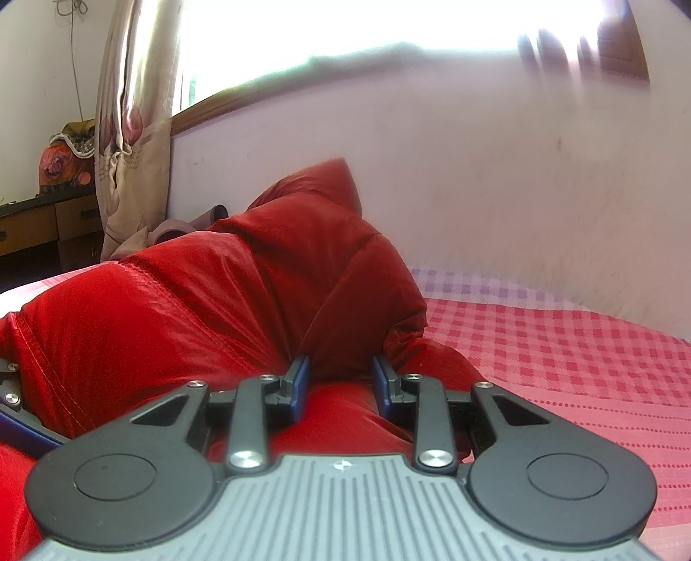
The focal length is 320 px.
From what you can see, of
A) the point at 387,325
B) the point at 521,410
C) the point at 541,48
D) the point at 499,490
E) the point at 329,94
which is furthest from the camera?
the point at 329,94

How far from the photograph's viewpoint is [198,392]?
8.1 cm

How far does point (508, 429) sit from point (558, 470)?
0.71 inches

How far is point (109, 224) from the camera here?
0.78 meters

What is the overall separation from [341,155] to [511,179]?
27.9 centimetres

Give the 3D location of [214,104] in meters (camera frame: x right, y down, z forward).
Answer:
(-0.318, -0.469, 0.684)

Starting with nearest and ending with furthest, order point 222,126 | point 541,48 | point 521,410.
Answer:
point 521,410
point 541,48
point 222,126

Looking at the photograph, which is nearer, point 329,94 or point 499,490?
point 499,490

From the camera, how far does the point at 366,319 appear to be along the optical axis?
153mm

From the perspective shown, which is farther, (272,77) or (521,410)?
(272,77)

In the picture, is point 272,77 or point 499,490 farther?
point 272,77

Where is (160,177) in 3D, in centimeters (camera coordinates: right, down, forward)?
(-56.3, -35.1, 86.2)

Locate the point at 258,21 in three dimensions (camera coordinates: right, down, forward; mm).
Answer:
(-209, -684, 599)

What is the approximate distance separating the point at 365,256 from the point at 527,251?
1.060ft

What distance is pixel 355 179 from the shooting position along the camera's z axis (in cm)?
51.4

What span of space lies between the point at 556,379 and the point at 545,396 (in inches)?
1.18

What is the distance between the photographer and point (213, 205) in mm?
766

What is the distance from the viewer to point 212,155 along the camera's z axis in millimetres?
733

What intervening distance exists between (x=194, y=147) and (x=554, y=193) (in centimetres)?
84.5

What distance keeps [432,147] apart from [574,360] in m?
0.34

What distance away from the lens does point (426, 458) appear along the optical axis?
0.196 feet

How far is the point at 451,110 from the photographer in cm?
39.2

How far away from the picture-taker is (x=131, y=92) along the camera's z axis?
28.21 inches
